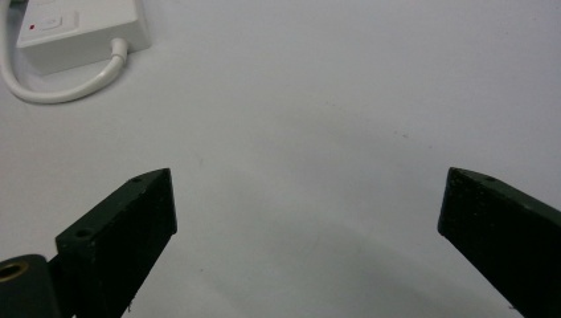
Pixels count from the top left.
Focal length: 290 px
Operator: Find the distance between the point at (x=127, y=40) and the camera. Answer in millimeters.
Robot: 218
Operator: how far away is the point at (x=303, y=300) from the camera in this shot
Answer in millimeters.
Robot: 116
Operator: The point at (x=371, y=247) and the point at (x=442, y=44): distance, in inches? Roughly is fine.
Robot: 7
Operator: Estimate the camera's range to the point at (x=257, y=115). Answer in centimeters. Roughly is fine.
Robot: 18
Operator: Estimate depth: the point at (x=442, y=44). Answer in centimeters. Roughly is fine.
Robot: 21
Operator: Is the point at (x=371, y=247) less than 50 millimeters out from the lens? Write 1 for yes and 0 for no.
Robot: 0
